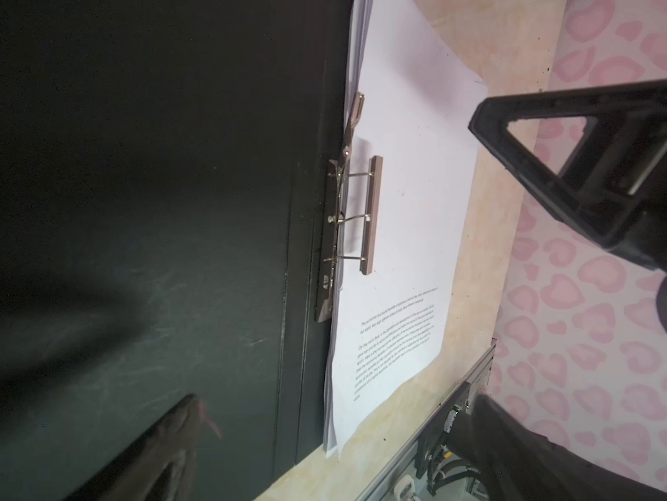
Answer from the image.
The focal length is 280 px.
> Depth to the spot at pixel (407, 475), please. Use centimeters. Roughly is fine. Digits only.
36
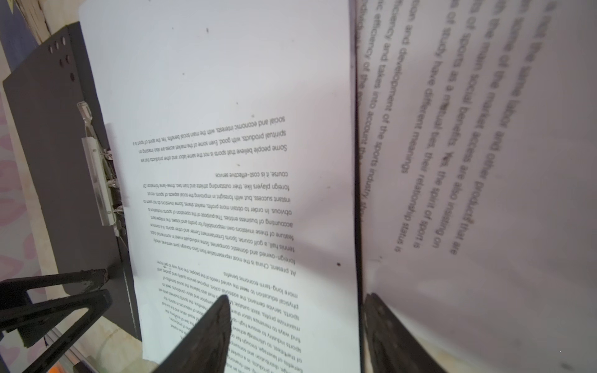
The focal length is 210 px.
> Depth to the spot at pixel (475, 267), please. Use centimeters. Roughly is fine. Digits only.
8
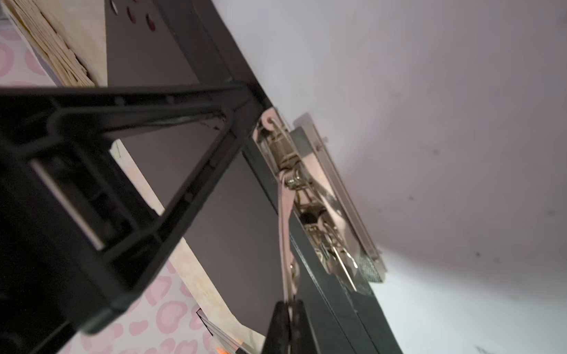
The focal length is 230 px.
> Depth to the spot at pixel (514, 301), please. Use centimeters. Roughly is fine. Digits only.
7
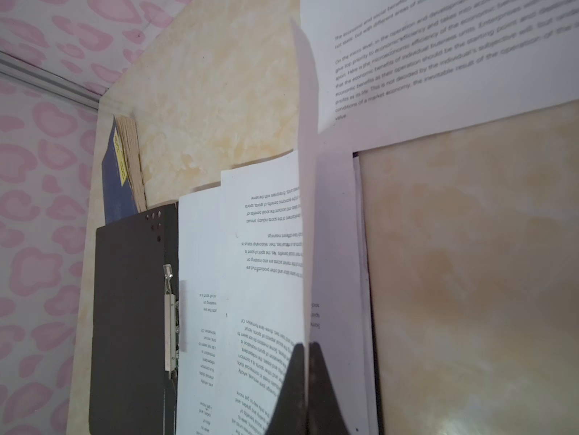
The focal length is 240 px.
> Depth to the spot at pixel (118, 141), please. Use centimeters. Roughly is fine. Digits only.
42
